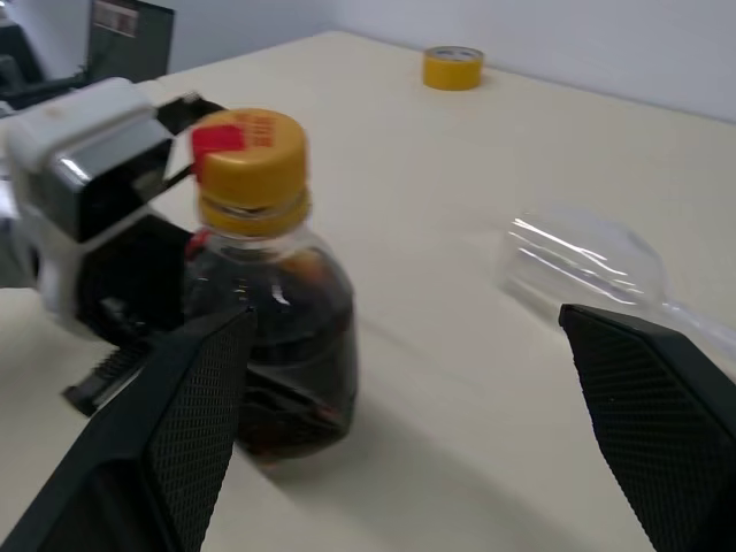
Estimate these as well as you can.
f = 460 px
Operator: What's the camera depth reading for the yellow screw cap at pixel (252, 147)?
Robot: 0.120 m
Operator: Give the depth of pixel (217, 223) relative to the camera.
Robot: 0.130 m
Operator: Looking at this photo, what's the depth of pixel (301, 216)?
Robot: 0.137 m
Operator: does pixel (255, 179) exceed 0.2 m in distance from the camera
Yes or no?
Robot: no
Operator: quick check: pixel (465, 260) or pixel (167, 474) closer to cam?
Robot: pixel (167, 474)
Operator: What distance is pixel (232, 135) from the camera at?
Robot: 0.124 m
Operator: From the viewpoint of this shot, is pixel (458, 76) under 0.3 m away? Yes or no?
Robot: no
